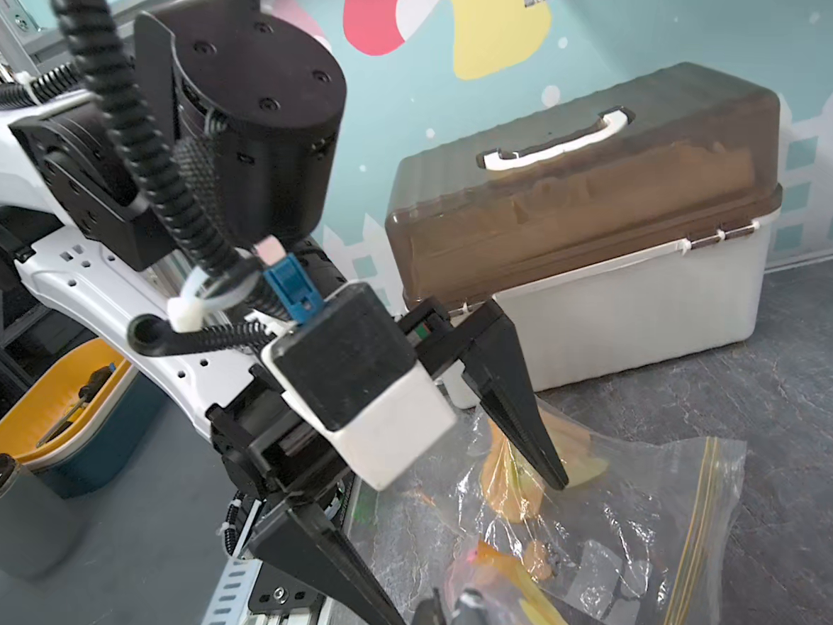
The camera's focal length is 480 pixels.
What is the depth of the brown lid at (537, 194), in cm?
37.6
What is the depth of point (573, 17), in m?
0.494
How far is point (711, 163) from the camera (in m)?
0.386
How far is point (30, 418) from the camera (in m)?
0.651
